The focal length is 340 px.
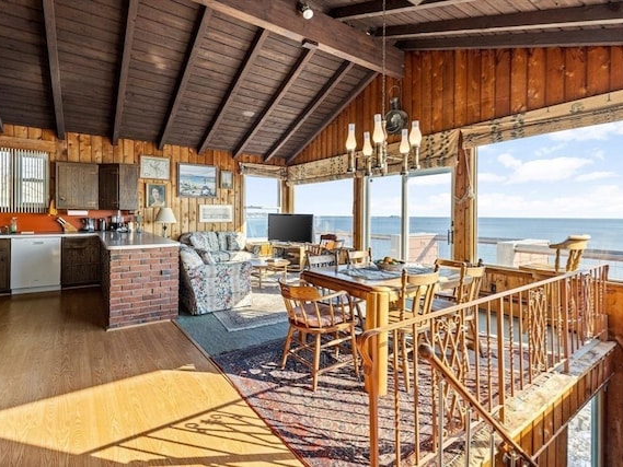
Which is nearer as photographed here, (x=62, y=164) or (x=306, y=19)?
(x=306, y=19)

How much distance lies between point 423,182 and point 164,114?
4.57 m

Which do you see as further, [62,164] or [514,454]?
[62,164]

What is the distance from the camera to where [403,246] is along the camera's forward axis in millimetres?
5625

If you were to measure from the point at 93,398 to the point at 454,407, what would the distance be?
2.47 metres

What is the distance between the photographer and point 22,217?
560 cm

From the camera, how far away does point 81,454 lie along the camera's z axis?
1.85 meters

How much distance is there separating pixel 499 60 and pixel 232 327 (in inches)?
184

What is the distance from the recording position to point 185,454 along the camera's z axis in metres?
1.89

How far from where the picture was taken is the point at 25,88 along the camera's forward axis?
4817 mm

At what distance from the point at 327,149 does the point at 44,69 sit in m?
4.81

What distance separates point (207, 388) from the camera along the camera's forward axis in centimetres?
259

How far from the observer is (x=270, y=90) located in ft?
19.2

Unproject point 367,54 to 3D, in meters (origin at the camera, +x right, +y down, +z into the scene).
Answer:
(0.81, -2.62, 5.00)

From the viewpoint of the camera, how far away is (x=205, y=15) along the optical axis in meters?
4.11

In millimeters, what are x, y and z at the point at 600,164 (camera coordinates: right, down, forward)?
(3230, -773, 3899)

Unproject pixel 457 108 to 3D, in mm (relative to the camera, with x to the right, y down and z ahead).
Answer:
(2041, -1754, 4844)

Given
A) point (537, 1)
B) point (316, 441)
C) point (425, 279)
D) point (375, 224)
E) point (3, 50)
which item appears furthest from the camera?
point (375, 224)

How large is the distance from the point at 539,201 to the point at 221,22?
476 cm

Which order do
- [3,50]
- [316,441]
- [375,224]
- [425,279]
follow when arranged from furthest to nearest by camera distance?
[375,224]
[3,50]
[425,279]
[316,441]

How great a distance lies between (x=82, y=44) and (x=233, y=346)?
425 centimetres

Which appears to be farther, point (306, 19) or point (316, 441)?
point (306, 19)

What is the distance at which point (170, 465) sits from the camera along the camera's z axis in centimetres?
181
